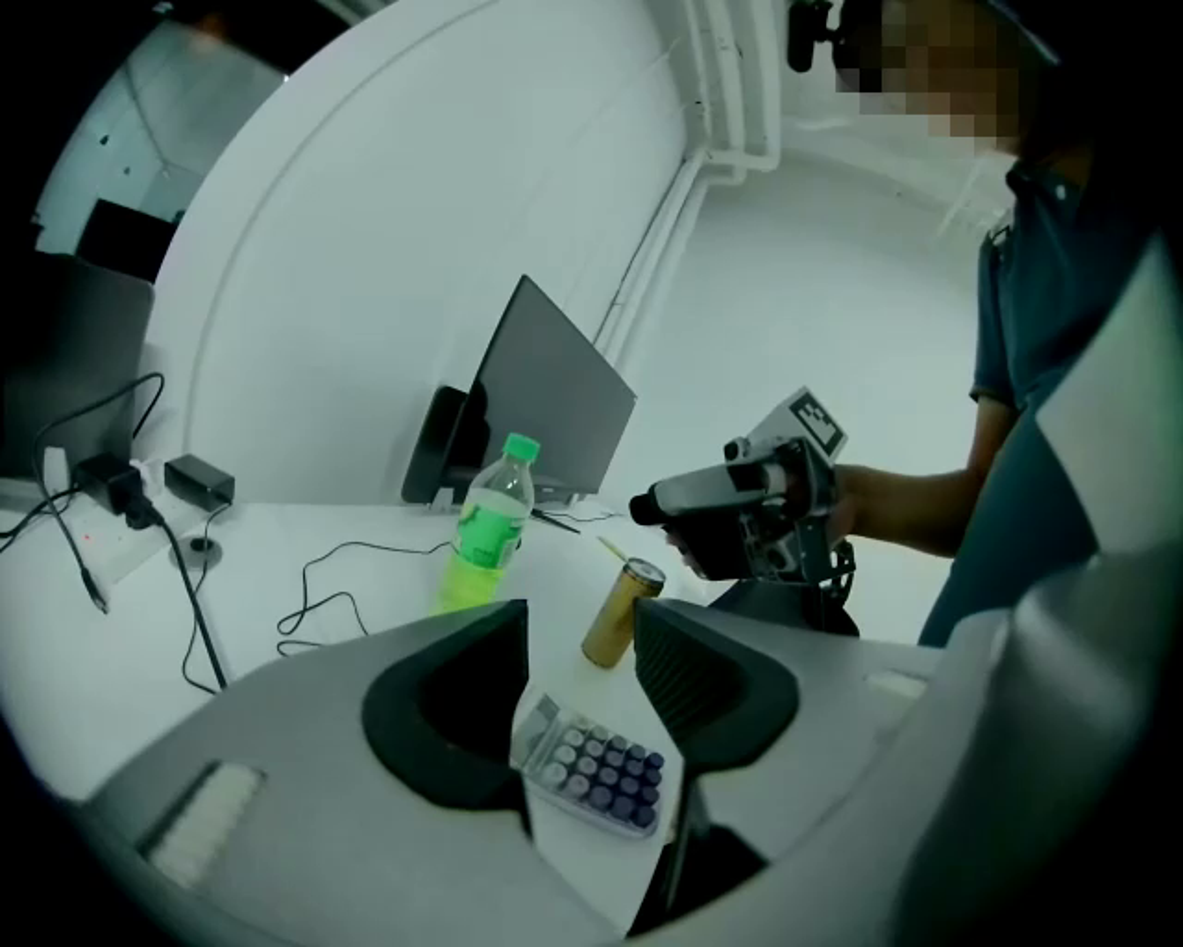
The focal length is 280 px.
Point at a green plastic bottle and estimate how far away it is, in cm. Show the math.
Location: (500, 502)
Opposite edges: (461, 518), (521, 538)
Apparent size = √((521 − 461)² + (538 − 518)²) = 63 px
Physical size ≈ 5.6 cm
Depth = focal length × physical size / apparent size = 280 × 5.6 / 63 = 24.9 cm
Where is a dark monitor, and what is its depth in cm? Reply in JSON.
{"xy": [544, 383], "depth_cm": 52.2}
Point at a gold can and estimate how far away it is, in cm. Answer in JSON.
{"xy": [610, 637], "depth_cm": 31.5}
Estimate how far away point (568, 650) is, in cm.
33.1
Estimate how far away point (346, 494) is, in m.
0.419
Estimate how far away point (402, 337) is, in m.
0.431
